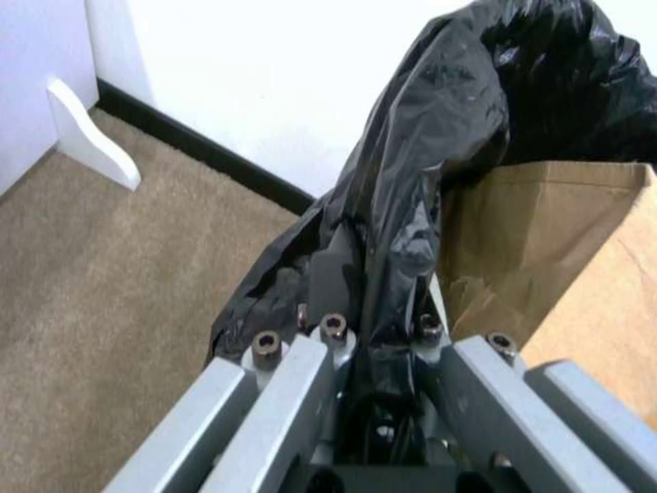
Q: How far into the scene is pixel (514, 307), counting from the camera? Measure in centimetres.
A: Pixel (514, 307) has a depth from the camera of 13.6 cm.
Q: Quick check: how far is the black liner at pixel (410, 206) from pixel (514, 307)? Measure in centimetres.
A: The black liner at pixel (410, 206) and pixel (514, 307) sit about 7.1 cm from each other.
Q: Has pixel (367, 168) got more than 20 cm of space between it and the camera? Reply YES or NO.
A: NO
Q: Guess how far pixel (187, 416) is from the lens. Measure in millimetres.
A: The z-distance from the camera to pixel (187, 416) is 68 mm.
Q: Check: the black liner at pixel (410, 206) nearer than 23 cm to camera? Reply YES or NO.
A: YES
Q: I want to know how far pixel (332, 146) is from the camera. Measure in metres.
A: From the lens, pixel (332, 146) is about 0.615 m away.
